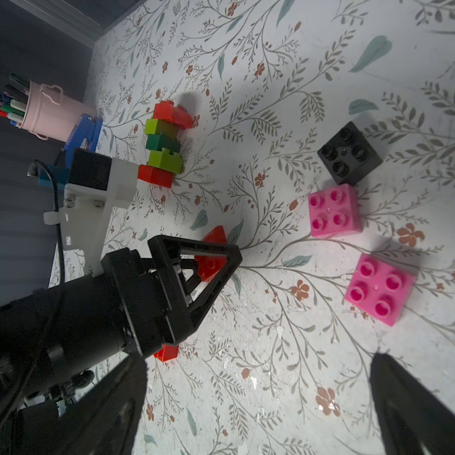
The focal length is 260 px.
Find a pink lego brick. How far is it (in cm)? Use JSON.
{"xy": [379, 288], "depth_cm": 15.8}
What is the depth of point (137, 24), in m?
0.494
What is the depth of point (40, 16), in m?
0.590
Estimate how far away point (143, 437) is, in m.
0.325
